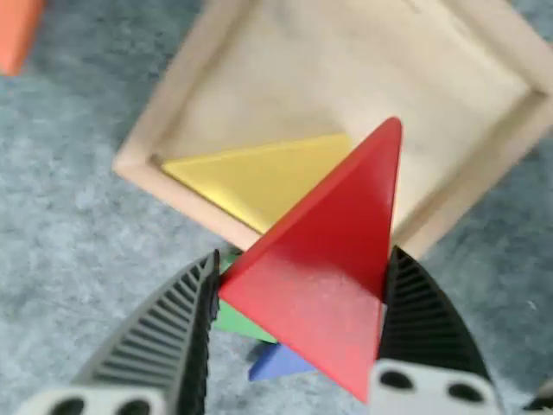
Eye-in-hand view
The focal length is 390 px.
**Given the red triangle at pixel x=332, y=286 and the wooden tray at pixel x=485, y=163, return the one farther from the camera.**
the wooden tray

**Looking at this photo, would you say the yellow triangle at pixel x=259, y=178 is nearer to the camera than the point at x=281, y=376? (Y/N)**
Y

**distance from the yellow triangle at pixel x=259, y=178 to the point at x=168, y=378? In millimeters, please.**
about 85 millimetres

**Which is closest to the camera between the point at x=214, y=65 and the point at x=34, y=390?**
the point at x=214, y=65

